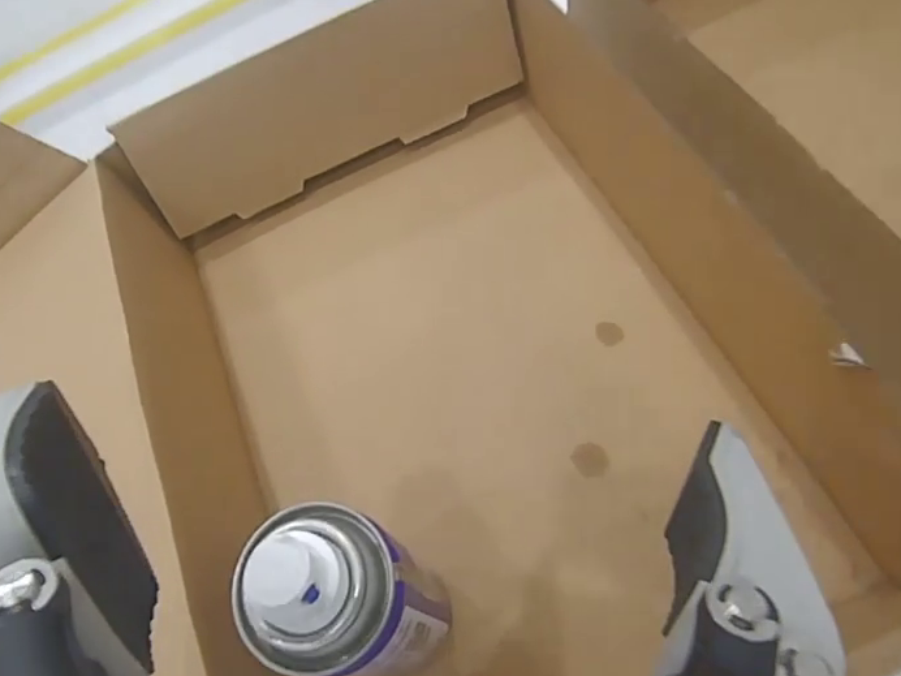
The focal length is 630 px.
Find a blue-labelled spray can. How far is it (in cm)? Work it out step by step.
Position in the image: (336, 610)
Opposite edges: (263, 663), (397, 545)
Apparent size = sqrt((397 - 263)^2 + (663 - 545)^2) = 179 px
Physical size ≈ 4.3 cm
Depth = focal length * physical size / apparent size = 630 * 4.3 / 179 = 15.1 cm
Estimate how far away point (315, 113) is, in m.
0.309
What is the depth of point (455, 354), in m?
0.278
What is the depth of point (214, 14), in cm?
189.5
